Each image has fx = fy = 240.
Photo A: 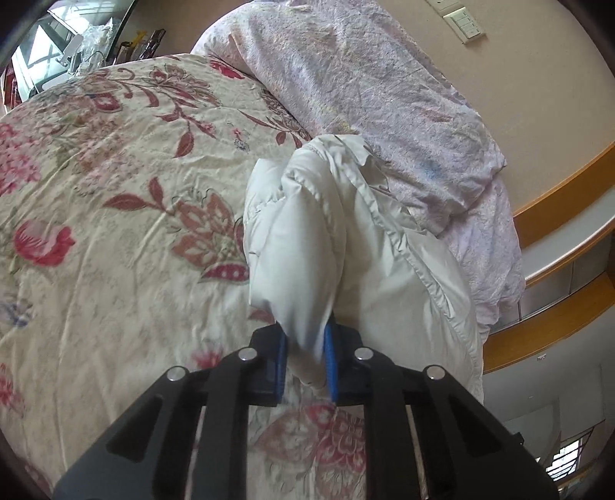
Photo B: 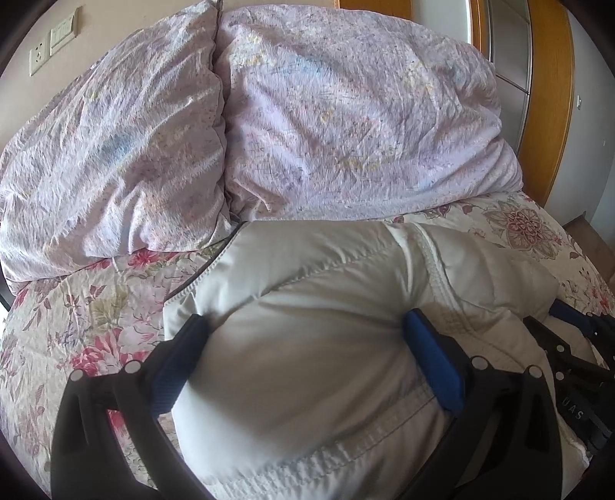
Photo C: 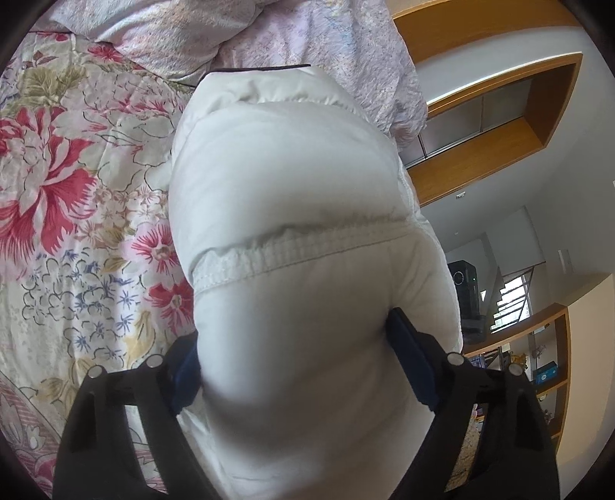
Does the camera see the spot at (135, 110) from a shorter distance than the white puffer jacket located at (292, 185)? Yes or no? No
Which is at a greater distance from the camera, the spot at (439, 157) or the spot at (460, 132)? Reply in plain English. It would be the spot at (439, 157).
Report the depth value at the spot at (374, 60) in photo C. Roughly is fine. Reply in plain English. Roughly 29 cm.
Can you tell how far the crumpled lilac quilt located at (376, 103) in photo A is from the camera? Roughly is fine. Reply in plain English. It's about 35 cm away.
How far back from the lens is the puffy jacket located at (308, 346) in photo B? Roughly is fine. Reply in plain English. I'd say 9 cm.
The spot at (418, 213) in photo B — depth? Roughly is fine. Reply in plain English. Looks like 29 cm.
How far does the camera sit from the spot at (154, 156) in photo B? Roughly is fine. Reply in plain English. 22 cm, roughly.
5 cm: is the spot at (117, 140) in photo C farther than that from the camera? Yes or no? Yes
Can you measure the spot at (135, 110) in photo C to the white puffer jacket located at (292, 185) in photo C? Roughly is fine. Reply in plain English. I get 14 cm.
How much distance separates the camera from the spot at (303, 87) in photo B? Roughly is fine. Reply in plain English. Close to 24 cm.
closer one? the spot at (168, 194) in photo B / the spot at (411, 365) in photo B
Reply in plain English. That's the spot at (411, 365) in photo B.
